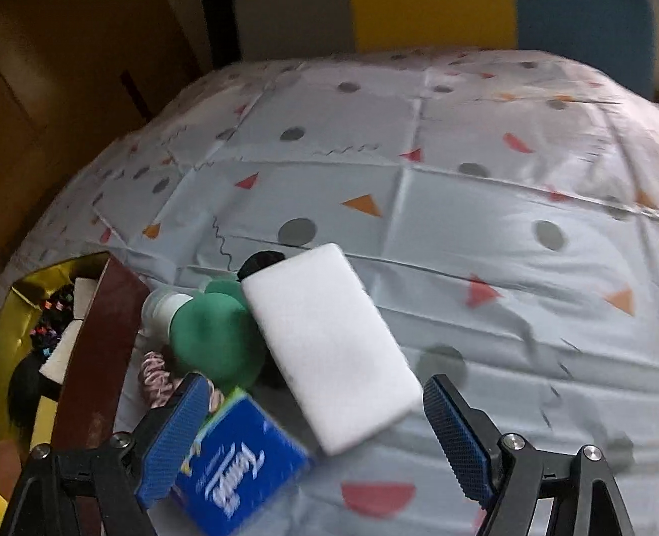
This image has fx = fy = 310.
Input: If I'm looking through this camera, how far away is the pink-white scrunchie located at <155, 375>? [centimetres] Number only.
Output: 15.1
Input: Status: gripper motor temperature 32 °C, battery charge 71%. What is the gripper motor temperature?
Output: 32 °C
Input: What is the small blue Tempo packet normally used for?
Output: It holds paper tissues for wiping your nose or hands.
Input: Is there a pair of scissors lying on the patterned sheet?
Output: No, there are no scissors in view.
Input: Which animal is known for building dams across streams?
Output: The beaver
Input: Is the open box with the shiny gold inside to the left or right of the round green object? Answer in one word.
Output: Left
